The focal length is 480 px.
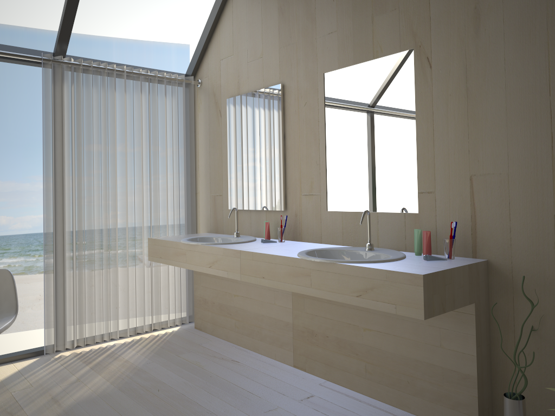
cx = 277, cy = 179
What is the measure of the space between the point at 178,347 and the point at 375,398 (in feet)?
5.07

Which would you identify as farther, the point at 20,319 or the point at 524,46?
the point at 20,319

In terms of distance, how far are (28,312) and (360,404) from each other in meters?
12.2

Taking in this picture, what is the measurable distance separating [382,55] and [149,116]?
1.98m

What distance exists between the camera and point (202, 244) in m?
3.11

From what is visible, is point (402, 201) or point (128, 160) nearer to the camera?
point (402, 201)

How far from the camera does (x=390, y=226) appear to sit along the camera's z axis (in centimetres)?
262

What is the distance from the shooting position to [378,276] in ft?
6.65

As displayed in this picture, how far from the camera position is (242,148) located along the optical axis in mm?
3622

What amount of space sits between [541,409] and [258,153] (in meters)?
2.23

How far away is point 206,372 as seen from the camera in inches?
117

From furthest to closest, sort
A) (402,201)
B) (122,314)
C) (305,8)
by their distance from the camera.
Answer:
(122,314)
(305,8)
(402,201)

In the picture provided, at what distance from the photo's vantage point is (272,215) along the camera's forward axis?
3.39 metres

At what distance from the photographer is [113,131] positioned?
11.9ft

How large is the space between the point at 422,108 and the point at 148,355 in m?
2.42

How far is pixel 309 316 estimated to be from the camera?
291 centimetres

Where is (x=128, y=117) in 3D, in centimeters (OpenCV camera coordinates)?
(-115, -48, 372)

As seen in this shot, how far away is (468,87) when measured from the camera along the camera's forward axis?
2284 mm

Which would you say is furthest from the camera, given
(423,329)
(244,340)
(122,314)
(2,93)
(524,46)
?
(2,93)

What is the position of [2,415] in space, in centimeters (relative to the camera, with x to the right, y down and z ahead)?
(-140, 120, 244)

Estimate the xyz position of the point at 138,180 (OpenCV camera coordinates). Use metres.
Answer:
(-1.09, 0.01, 3.76)

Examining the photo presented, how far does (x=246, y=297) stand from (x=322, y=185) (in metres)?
1.01

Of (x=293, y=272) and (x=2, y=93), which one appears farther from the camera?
(x=2, y=93)
